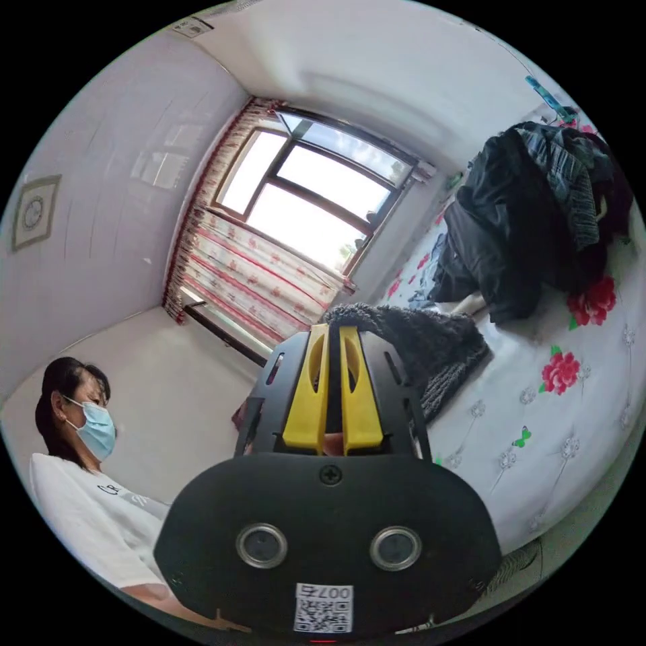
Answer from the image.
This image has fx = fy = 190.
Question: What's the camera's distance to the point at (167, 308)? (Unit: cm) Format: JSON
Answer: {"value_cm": 249.6}

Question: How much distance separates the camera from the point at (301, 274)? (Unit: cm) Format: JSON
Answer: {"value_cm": 209.5}

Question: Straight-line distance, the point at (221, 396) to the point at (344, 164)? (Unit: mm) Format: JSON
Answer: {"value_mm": 3264}

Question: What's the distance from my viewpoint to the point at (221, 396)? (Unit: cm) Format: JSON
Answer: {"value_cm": 216.8}

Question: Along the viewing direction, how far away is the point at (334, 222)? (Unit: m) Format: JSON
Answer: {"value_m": 2.075}

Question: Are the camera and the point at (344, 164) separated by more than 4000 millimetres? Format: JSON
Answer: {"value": false}

